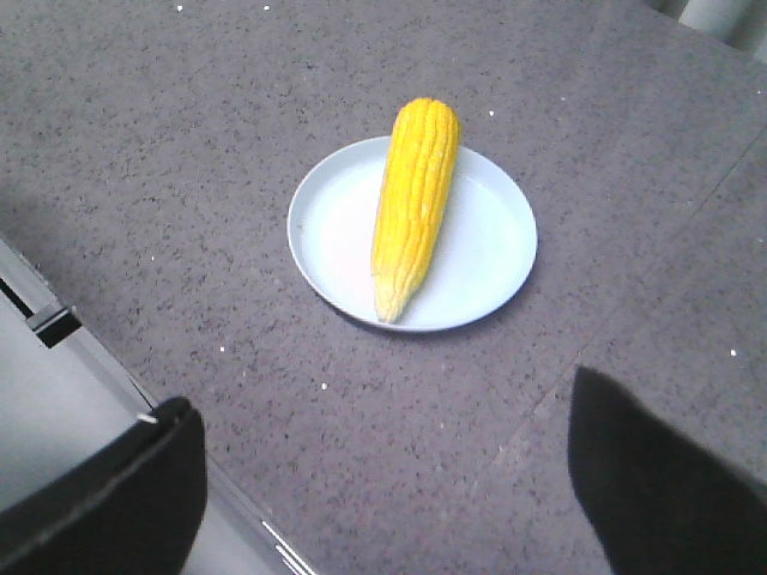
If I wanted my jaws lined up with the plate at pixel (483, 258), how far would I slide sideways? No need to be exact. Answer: Right by 7 centimetres
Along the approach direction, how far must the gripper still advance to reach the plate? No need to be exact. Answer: 32 centimetres
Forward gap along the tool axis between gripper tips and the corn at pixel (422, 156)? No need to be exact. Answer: 33 centimetres
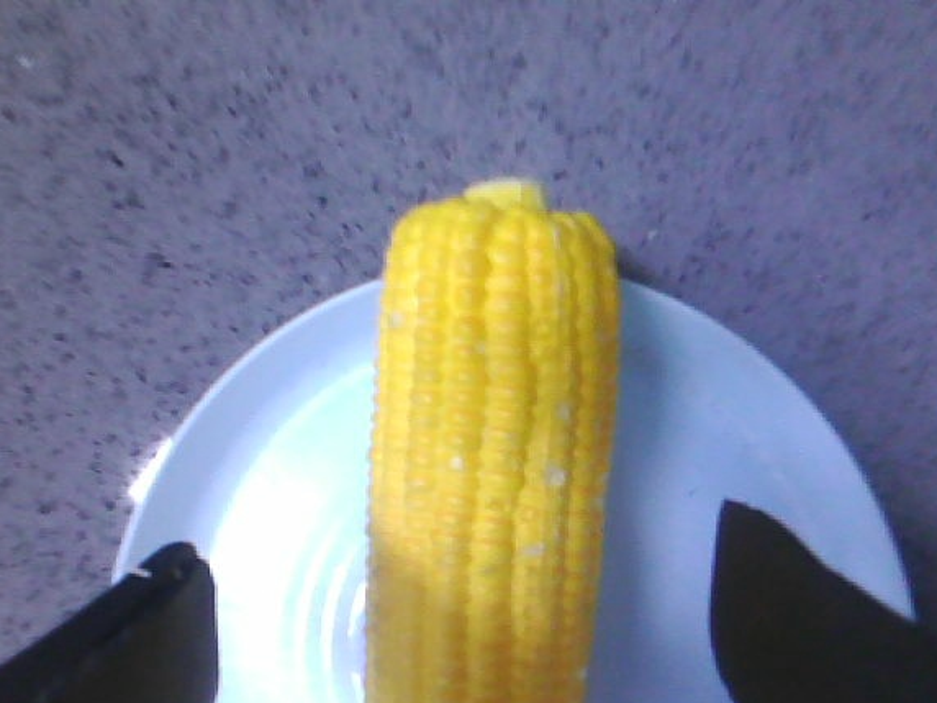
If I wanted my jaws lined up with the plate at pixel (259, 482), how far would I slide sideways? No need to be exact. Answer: Left by 5 centimetres
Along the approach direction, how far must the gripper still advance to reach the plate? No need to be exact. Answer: 9 centimetres
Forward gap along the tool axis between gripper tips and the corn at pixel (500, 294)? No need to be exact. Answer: 5 centimetres
